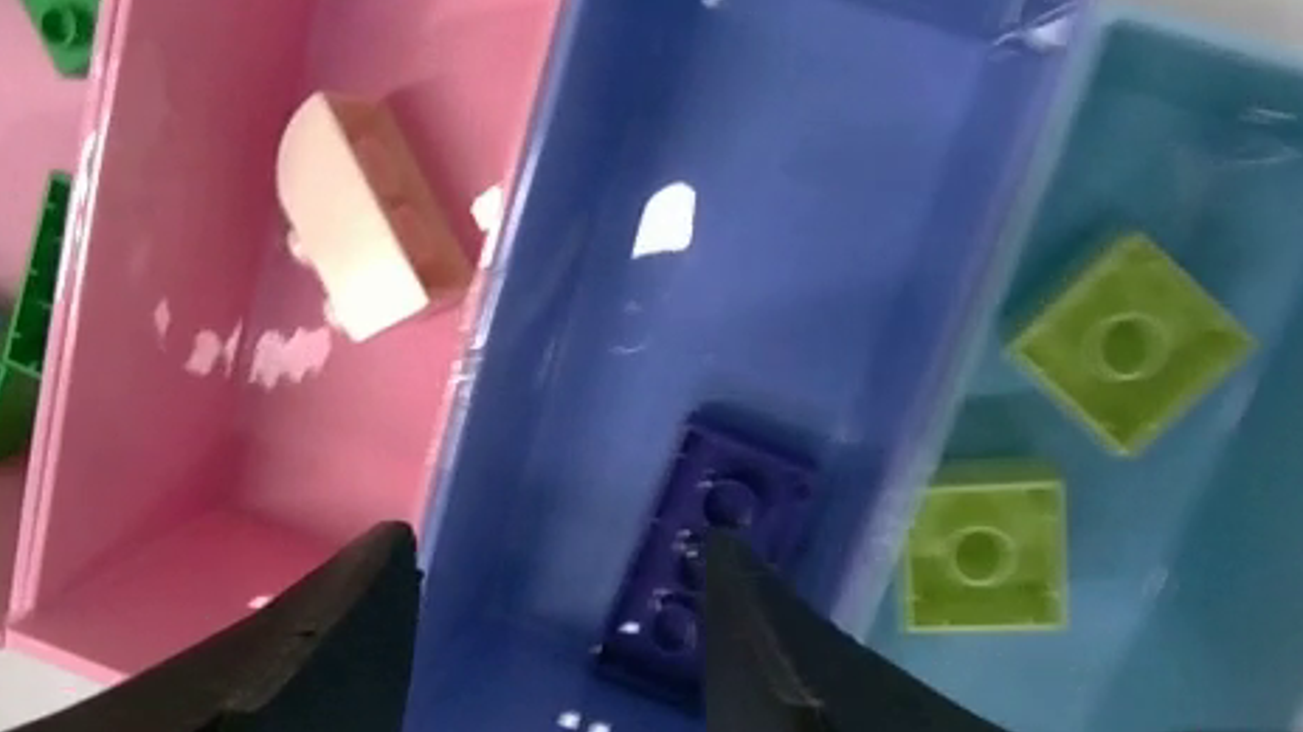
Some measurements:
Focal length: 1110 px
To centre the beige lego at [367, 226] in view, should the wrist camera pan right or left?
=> left
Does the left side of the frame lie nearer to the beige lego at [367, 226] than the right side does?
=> yes
